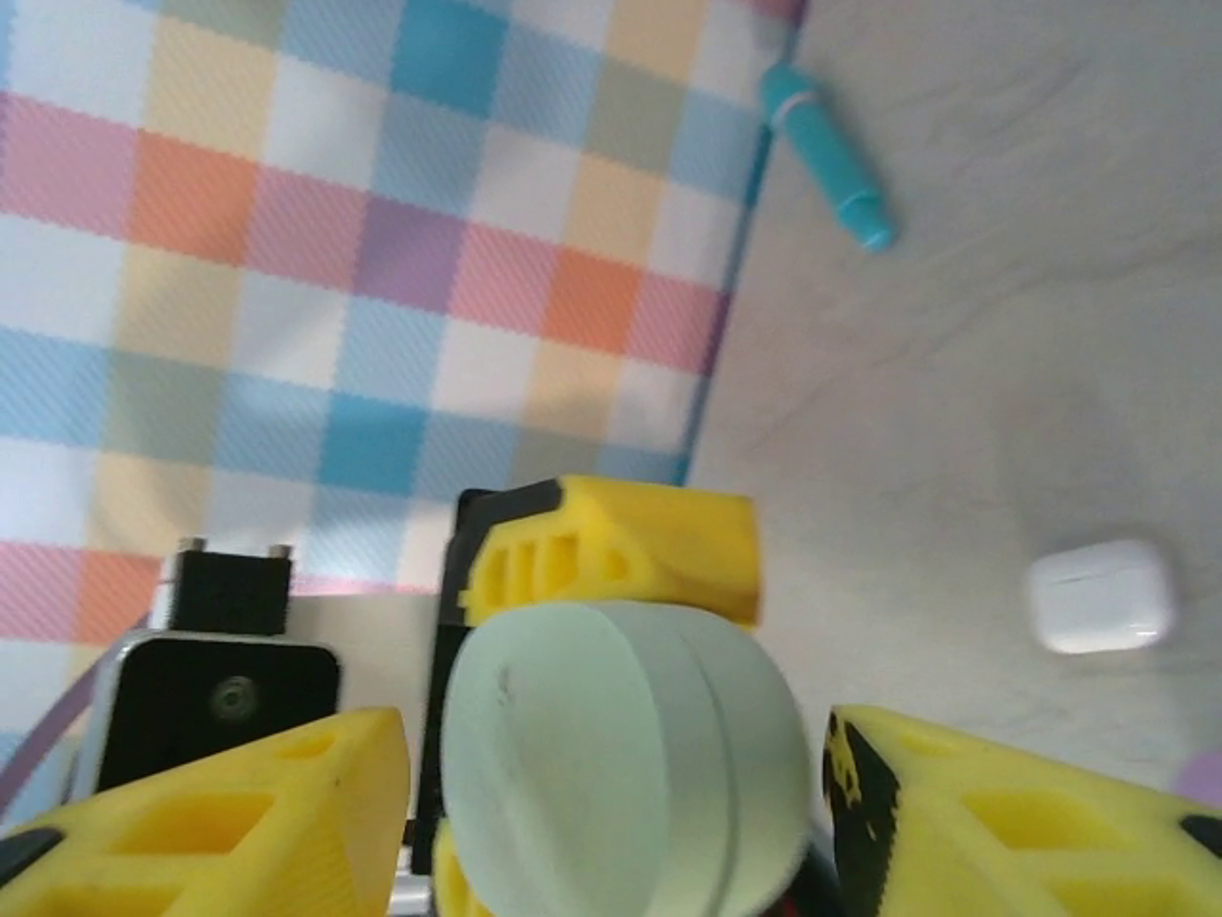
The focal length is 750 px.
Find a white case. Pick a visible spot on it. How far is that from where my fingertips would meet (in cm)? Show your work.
Where the fingertips would meet: pixel (614, 744), depth ~ 9.3 cm
White case: pixel (1098, 595), depth ~ 31.3 cm
Ahead = object depth - fingertip depth = 31.3 - 9.3 = 22.0 cm
Right of the fingertips ~ 20.8 cm
Down from the fingertips ~ 2.1 cm
Distance = sqrt(ahead**2 + right**2 + down**2) = sqrt(22.0**2 + 20.8**2 + 2.1**2) = 30.3 cm
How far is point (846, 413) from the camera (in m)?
0.524
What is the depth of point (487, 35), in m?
0.648
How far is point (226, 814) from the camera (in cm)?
7.1
